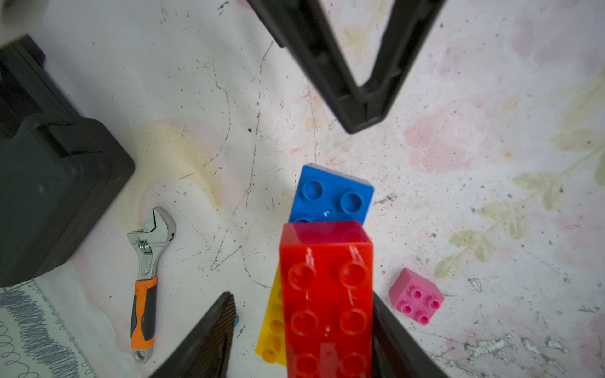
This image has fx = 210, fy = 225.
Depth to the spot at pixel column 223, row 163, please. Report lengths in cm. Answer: 22.4 centimetres.
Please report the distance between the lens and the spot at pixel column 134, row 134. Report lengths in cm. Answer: 23.9 centimetres.
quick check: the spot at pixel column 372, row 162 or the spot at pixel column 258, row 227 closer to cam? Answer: The spot at pixel column 372, row 162.
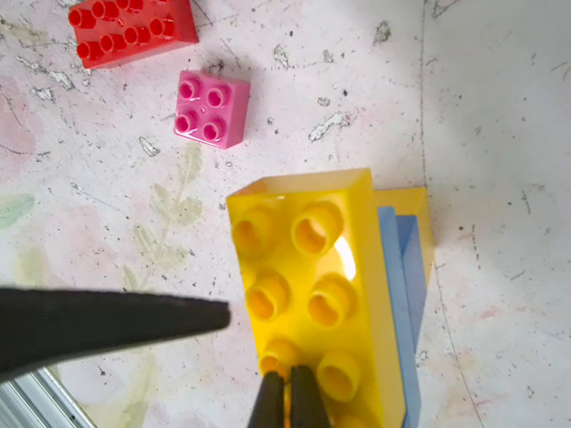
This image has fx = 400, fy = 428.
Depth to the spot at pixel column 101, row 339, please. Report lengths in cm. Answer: 6.5 centimetres.
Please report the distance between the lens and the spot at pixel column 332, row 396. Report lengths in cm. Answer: 9.5 centimetres.
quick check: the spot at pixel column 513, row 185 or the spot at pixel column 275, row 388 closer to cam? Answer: The spot at pixel column 275, row 388.
